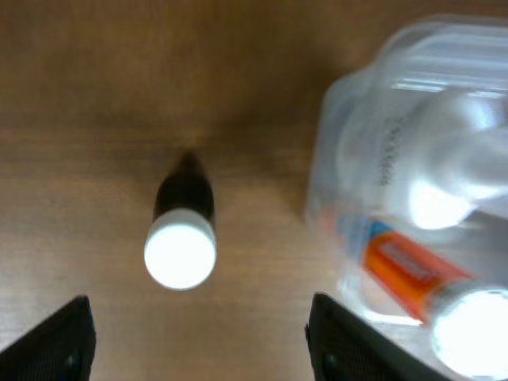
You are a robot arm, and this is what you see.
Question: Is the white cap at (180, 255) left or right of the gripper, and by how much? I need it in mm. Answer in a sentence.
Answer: Measured sideways from the fingers, the position of the white cap at (180, 255) is 9 mm to the left.

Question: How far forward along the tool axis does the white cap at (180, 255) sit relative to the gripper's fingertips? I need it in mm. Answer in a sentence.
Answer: In the pointing direction, the distance still to close between the jaws and the white cap at (180, 255) is 44 mm.

